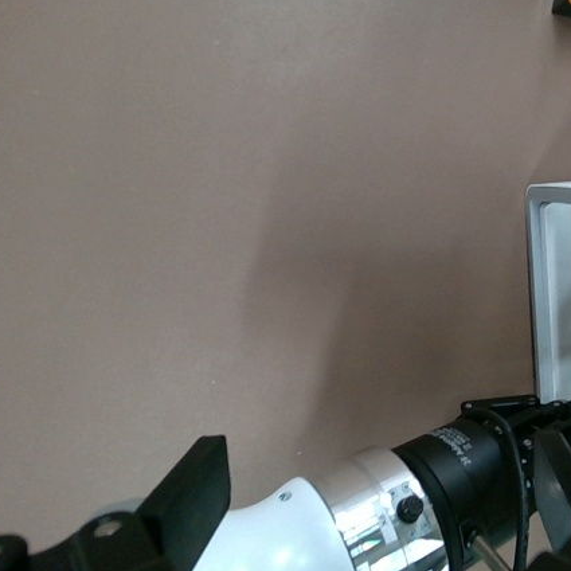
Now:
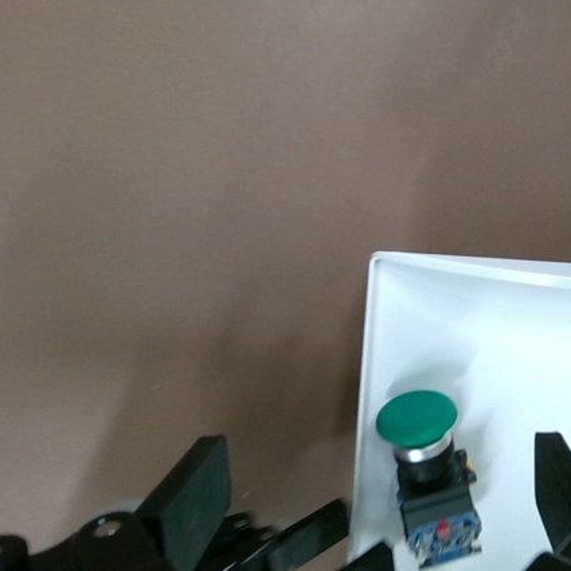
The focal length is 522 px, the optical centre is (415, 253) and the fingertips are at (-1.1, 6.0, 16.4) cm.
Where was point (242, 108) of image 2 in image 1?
[234, 157]
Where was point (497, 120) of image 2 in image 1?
[433, 124]
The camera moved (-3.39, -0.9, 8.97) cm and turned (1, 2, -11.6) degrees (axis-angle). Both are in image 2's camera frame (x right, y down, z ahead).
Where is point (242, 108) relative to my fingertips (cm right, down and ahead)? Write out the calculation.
Same point in image 1: (234, 157)
Lens distortion: small
Without the rotation = (234, 157) rotated by (-1, -2, 11.6) degrees = (237, 129)
Disparity in y = 129 - 108 = 21 px
Pixels from centre = 129 - 253 = -124 px
Depth = (focal length * move down - pixels from centre * move ahead) / disparity = (522 * (-0.9) - (-124) * 8.97) / 21 = (-469.8 - (-1112.28)) / 21 = 642.48 / 21 = 30.6 cm
Right of the camera ≈ -10.2 cm
Down from the camera ≈ -8.6 cm
Offset = (right, down, depth) - fingertips = (-10.2, -8.6, 30.6) - (-1.1, 6.0, 16.4) = (-9.1, -14.6, 14.2) cm
Between the fingers? no
